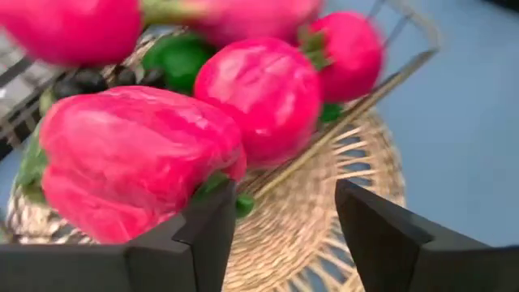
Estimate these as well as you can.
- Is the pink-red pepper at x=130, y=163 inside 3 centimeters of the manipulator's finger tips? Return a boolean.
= false
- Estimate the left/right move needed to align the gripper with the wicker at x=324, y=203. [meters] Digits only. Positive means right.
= +0.051
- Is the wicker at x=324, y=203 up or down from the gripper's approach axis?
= down
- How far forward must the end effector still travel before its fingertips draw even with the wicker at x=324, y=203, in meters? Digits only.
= 0.127
